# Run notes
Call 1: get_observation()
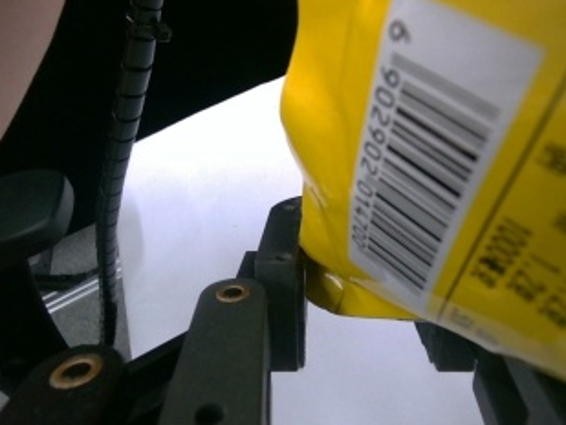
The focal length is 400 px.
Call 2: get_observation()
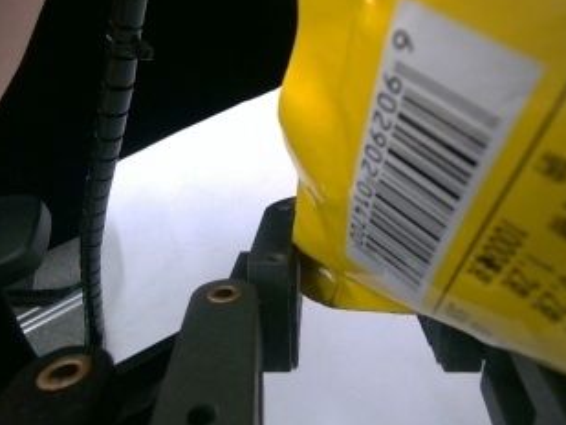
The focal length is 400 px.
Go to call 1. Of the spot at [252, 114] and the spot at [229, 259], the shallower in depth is the spot at [229, 259].
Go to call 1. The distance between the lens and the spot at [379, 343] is 0.209 m.
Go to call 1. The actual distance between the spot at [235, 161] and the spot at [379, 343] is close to 0.211 m.
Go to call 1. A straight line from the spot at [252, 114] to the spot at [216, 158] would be 0.066 m long.
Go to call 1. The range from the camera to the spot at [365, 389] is 0.196 m.
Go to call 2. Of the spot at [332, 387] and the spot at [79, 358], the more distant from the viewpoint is the spot at [332, 387].
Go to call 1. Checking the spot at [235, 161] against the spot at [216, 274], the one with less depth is the spot at [216, 274].
